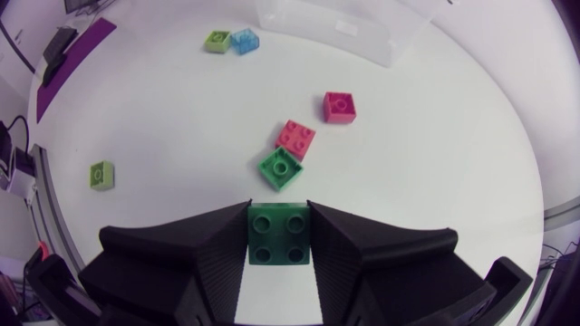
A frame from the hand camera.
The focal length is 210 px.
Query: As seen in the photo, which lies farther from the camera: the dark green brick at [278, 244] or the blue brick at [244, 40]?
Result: the blue brick
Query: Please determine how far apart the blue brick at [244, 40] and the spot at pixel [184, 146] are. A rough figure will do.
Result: approx. 17 cm
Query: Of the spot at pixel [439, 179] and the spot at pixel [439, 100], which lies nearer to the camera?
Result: the spot at pixel [439, 179]
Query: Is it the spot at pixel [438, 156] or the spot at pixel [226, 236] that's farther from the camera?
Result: the spot at pixel [438, 156]
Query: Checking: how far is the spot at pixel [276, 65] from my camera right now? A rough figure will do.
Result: approx. 27 cm
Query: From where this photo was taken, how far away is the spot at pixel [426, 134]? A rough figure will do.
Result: approx. 24 cm
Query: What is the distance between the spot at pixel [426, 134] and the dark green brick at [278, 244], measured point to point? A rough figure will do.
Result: approx. 26 cm
